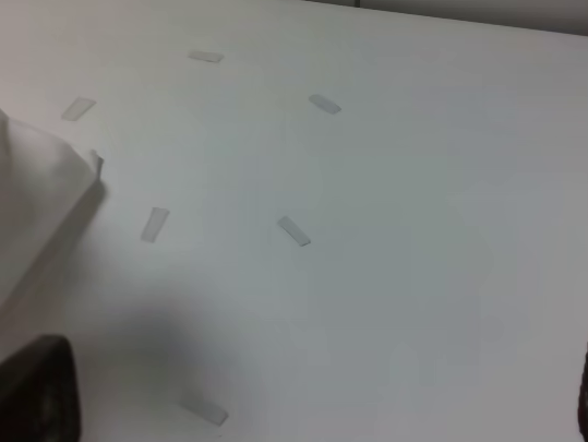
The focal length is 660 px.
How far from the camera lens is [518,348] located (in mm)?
428

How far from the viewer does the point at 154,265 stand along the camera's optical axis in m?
0.47

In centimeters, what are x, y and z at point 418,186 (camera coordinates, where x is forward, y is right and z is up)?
(52.3, 9.8, 2.8)

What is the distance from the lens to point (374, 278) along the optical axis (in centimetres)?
46.3

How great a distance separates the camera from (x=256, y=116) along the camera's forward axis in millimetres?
577

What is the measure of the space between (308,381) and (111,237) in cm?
18.0

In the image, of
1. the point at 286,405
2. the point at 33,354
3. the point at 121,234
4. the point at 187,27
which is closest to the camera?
the point at 33,354

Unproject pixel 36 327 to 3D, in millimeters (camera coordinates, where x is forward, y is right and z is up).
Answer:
(436, -165, -69)

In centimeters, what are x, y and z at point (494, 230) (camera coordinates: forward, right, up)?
(49.3, 14.9, -0.7)

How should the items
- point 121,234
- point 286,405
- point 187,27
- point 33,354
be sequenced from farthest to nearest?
point 187,27 → point 121,234 → point 286,405 → point 33,354

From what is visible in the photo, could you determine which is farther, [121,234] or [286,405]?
[121,234]

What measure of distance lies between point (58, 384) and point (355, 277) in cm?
35.8

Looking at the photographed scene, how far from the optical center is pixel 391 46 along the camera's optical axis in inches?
25.52

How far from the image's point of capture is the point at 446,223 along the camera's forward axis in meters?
0.50

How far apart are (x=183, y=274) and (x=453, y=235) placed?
19.8cm

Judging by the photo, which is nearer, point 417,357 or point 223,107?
point 417,357

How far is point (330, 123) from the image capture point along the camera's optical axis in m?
0.57

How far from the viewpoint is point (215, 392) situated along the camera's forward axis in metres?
0.41

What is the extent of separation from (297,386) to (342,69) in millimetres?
326

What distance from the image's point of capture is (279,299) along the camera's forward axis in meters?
0.45

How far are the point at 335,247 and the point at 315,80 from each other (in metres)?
0.20

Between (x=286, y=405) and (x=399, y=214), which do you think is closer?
(x=286, y=405)
